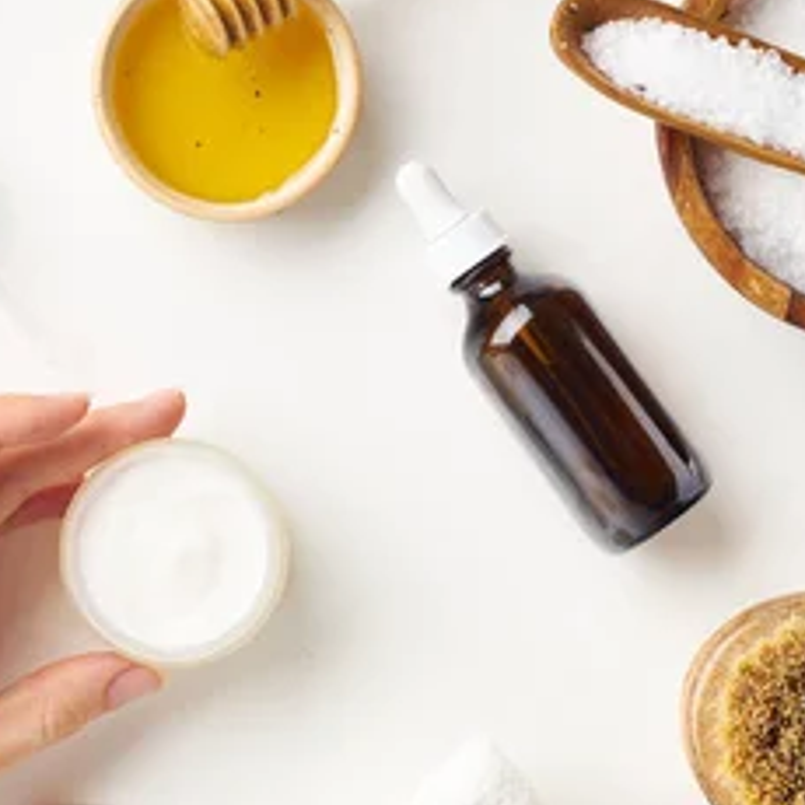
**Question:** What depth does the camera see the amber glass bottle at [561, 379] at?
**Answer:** 69.5 centimeters from the camera.

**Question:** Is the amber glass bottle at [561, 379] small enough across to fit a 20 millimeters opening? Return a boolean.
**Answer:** false

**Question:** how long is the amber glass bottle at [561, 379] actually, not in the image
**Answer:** Best guess, 10.8 centimeters.

